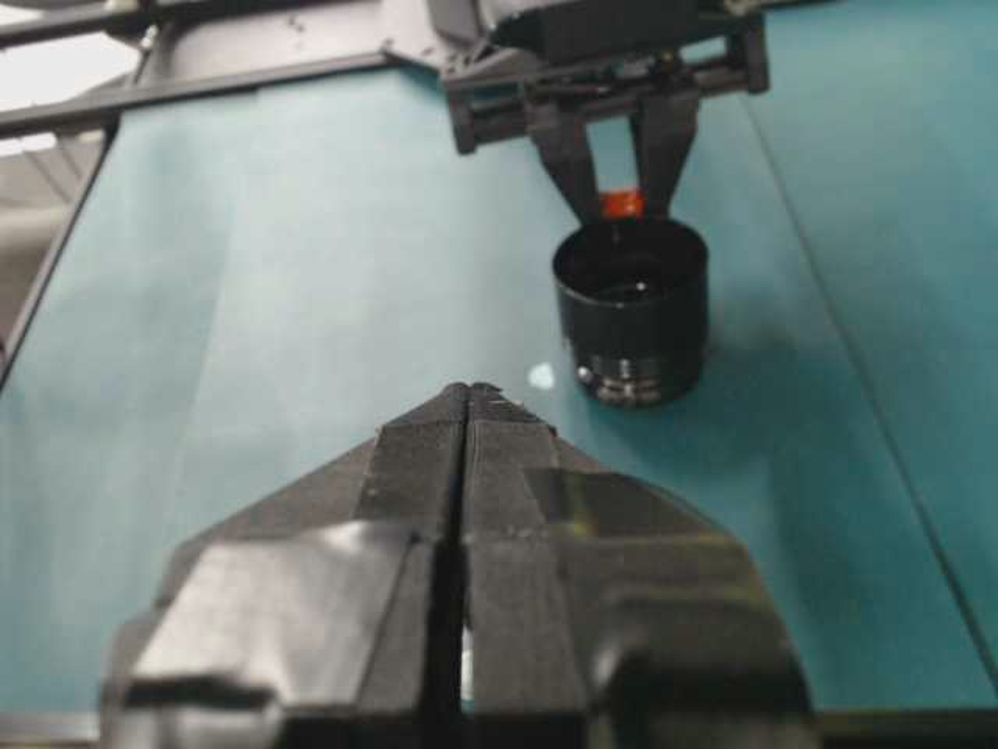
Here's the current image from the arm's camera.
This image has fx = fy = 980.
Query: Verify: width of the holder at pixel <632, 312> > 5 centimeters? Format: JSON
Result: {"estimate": true}
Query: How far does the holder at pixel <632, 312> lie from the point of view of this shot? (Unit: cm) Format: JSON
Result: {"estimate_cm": 42.1}
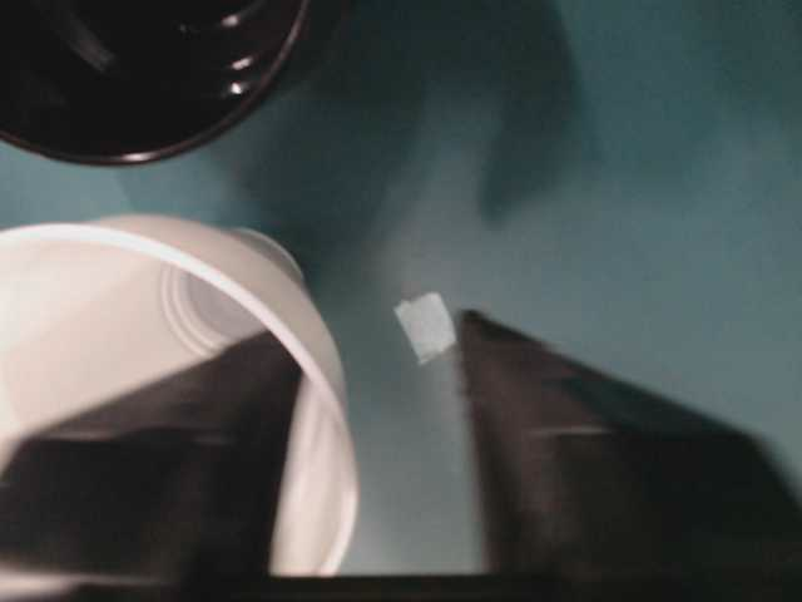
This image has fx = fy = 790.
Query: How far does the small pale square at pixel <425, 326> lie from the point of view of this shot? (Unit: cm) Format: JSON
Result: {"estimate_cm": 20.1}
